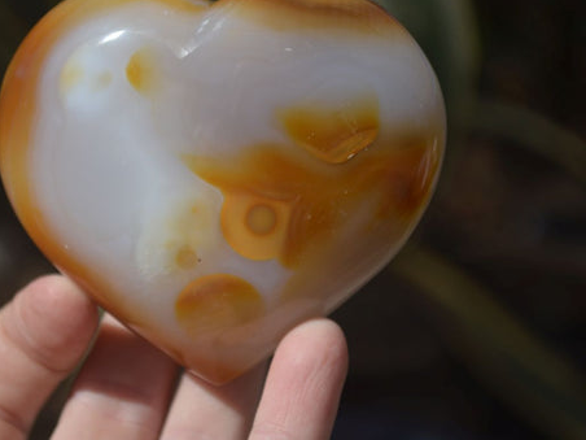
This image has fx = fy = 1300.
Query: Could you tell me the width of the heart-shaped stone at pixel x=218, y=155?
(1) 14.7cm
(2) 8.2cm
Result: 2
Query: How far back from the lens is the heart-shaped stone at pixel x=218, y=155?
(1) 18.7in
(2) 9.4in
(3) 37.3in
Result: 2
